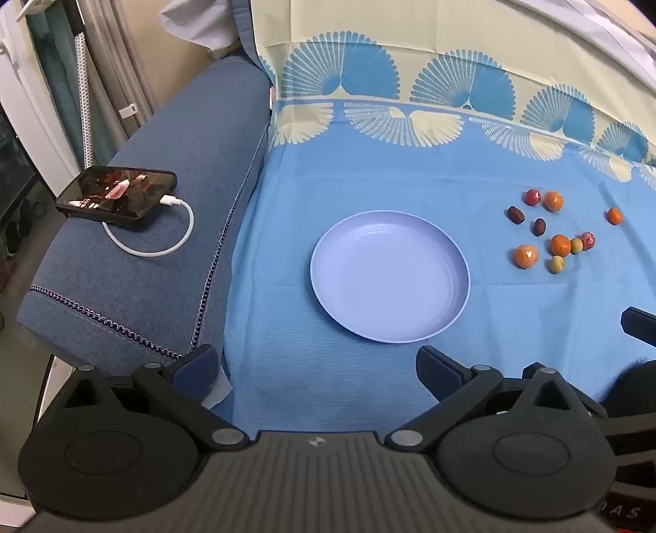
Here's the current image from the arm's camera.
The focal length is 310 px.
How far is the backrest @ (451,53) from where the picture was taken? A rough figure will do. Spell it out.
Answer:
Forty-nine centimetres
Depth-wise, how much farther is the spot at (317,235) than the phone @ (117,195)? A rough figure will do. Spell it out.
Answer:
Seventeen centimetres
What's the as-the-crow-flies distance from the blue sofa armrest @ (172,263) to the backrest @ (451,53)? A rough figure will do. Spell it out.
Answer:
Sixty-eight centimetres
Compared with the empty lilac plate @ (390,308), is the blue sofa armrest @ (172,263) farther from the camera?
Answer:
No
What's the range from the camera to the spot at (302,424)? A rough figure will do. Spell it out.
Answer:
Twenty-eight centimetres
What's the distance to the spot at (419,313) from the camera position? A rough figure will do. Spell it out.
Answer:
Thirty-four centimetres
